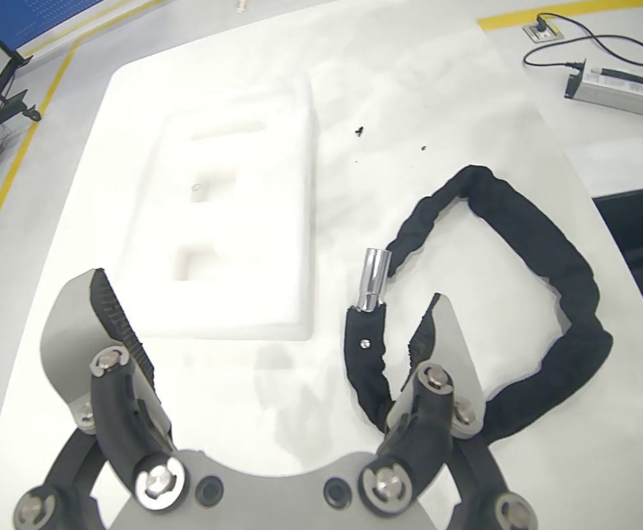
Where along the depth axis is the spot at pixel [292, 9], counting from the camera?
I'd say 1.666 m.
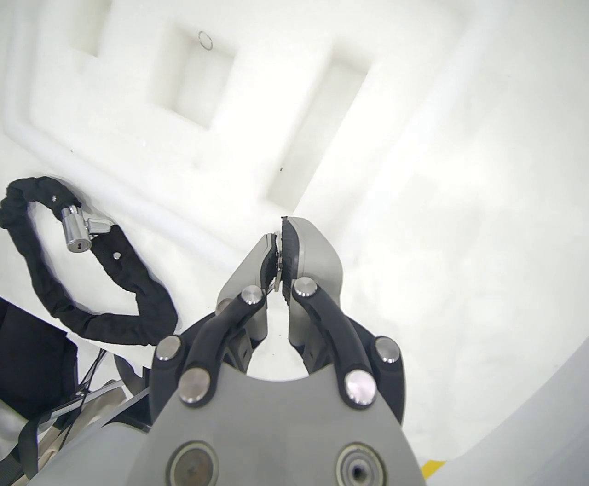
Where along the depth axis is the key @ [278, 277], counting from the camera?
I'd say 0.122 m.
